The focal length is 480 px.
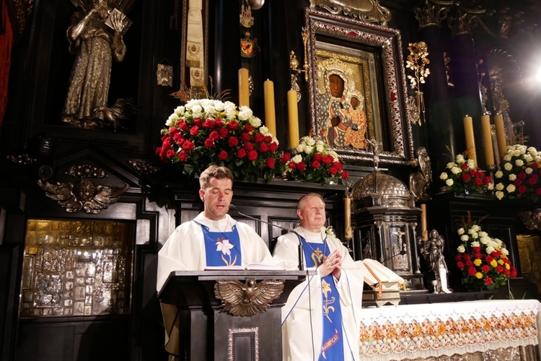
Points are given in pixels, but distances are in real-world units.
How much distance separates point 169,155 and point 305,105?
2.58 meters

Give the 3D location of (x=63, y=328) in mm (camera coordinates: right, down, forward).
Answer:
(-2165, 1545, 5012)

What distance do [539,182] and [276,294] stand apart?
508 centimetres

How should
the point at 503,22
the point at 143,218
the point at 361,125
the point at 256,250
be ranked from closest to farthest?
the point at 256,250
the point at 143,218
the point at 361,125
the point at 503,22

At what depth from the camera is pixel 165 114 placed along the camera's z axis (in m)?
5.51

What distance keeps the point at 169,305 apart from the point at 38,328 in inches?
84.3

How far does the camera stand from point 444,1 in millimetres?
7641

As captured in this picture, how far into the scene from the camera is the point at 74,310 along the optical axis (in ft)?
17.3

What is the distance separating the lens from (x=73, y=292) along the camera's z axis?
531cm

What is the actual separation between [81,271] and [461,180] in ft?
16.0

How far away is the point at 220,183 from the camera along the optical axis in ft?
12.8

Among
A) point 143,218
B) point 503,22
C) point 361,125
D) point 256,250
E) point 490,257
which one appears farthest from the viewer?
point 503,22

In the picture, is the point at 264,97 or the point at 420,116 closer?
the point at 264,97

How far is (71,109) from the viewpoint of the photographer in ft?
17.2

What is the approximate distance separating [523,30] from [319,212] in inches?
250

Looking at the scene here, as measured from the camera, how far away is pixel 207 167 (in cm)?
443

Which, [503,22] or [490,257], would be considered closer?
[490,257]

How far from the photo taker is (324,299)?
4.14m

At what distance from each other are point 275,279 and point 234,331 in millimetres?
387

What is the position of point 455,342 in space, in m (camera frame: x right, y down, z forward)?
(1.75, 1.53, 4.52)

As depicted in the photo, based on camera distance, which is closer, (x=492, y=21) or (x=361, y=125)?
(x=361, y=125)

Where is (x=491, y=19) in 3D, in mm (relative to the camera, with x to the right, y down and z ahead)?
(3874, -2825, 8383)

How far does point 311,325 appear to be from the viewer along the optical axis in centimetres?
374
